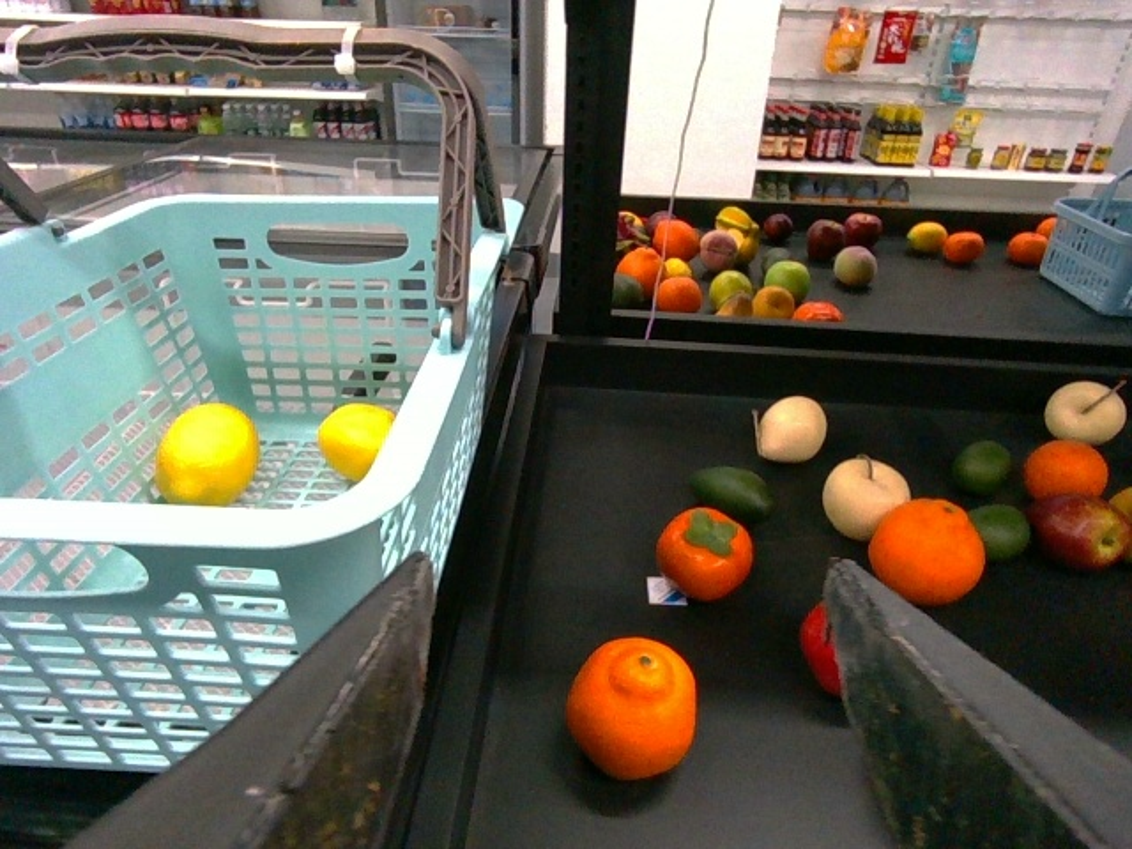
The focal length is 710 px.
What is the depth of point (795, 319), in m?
1.04
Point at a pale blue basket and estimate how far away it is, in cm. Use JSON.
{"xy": [1086, 260], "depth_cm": 133.9}
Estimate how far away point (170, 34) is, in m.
0.29
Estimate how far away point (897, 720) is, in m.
0.08
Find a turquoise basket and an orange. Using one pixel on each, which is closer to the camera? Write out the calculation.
Turquoise basket: pixel (151, 614), depth ~ 23.1 cm
Orange: pixel (630, 703), depth ~ 45.6 cm
Depths: 23.1 < 45.6
Closer: turquoise basket
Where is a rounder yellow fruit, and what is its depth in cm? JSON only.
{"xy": [209, 446], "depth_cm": 46.5}
